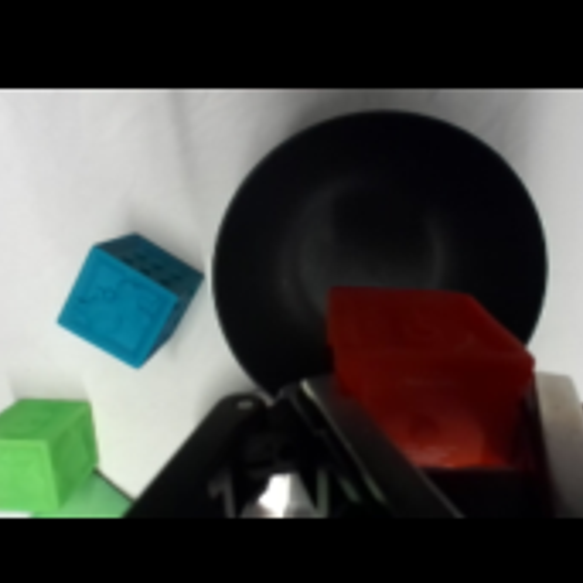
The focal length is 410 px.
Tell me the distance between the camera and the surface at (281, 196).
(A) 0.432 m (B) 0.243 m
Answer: (B)
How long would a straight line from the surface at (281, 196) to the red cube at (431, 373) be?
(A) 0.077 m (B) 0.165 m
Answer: (B)
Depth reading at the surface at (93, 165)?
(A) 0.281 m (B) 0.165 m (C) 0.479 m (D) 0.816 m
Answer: (A)
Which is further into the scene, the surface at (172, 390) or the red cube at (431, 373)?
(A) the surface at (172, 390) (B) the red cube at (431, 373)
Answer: (A)
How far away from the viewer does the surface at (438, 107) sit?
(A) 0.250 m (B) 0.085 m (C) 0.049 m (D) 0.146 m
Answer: (A)
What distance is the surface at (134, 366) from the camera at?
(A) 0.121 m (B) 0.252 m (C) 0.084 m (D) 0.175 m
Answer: (B)
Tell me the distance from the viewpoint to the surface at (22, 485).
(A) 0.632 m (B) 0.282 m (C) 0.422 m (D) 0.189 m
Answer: (B)
